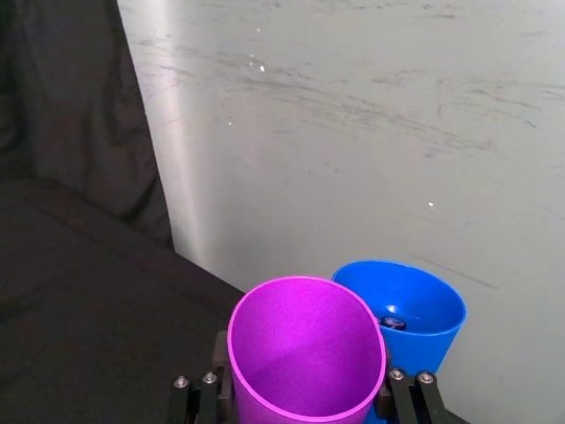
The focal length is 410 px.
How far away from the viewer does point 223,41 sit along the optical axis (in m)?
0.719

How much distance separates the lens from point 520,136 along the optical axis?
47.3 centimetres

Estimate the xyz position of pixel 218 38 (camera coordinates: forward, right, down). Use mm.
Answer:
(726, -115, -309)

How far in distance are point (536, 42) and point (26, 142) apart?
2.537ft

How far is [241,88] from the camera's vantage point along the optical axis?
73.5 cm

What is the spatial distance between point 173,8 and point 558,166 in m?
0.688

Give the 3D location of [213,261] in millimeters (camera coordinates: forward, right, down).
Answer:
(1029, -172, 123)

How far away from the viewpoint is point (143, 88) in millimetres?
933

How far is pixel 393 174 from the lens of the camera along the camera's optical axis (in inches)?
23.54

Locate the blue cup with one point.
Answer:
(406, 306)

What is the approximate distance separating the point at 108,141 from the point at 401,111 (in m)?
0.546

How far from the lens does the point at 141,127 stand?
796 mm

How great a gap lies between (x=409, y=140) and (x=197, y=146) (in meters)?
0.483

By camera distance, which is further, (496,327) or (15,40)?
(15,40)

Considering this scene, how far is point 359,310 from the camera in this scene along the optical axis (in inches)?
6.10

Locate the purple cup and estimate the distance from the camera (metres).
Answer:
[301, 359], 0.173 metres

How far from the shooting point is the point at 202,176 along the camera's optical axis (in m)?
0.913

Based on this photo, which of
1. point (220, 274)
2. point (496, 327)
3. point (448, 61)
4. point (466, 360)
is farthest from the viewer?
point (220, 274)

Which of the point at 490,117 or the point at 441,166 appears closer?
the point at 490,117
